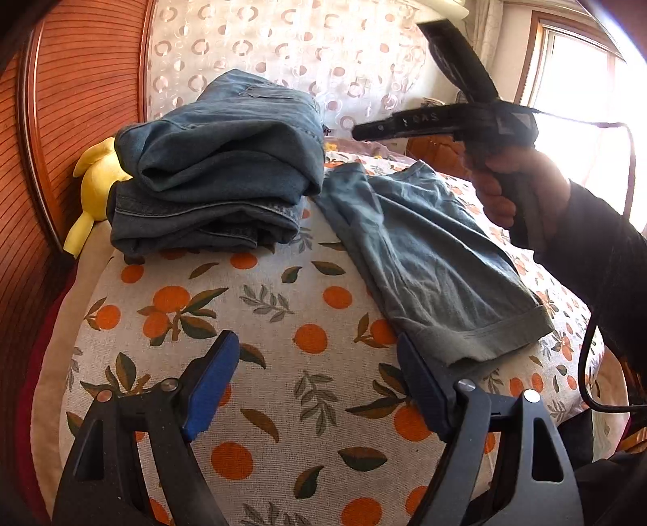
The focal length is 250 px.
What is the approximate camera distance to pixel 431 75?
1.570 m

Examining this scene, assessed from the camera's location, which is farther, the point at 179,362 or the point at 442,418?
the point at 179,362

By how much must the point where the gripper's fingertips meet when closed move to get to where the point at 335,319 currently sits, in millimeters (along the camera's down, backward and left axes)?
(-4, -33, -12)

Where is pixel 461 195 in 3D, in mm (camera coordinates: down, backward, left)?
(-145, -397, -270)

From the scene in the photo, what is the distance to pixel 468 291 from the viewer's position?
0.184 metres

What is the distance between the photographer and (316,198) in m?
0.262

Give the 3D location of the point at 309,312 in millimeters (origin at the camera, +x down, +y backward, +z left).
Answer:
(26, -164, 5)

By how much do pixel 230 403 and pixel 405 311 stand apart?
0.411ft

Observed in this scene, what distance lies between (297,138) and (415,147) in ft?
7.632

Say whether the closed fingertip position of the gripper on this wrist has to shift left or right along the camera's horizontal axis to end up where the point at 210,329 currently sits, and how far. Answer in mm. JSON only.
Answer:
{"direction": "left", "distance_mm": 65}

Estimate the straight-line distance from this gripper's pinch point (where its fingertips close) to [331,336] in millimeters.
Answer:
26

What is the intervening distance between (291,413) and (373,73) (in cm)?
225.8

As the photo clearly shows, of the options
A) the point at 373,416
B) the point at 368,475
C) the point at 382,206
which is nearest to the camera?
the point at 368,475

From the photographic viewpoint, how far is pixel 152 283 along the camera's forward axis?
0.153 m

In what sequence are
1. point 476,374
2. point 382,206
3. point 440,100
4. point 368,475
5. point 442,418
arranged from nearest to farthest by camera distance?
point 442,418 → point 368,475 → point 476,374 → point 382,206 → point 440,100

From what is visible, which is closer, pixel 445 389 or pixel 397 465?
pixel 445 389

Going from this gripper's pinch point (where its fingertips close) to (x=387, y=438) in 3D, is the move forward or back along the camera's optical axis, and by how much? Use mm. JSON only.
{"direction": "back", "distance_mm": 20}

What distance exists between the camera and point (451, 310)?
172 millimetres

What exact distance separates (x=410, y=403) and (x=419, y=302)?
0.242 ft

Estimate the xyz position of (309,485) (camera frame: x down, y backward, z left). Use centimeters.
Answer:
(10.3, -8.8, 0.4)

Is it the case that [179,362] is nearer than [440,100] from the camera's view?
Yes

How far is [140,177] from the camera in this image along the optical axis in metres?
0.110

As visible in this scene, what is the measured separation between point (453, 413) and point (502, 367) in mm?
144

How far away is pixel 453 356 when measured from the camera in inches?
5.31

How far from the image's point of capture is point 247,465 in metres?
0.091

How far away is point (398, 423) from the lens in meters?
0.118

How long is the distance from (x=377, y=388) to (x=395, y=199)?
8.71 inches
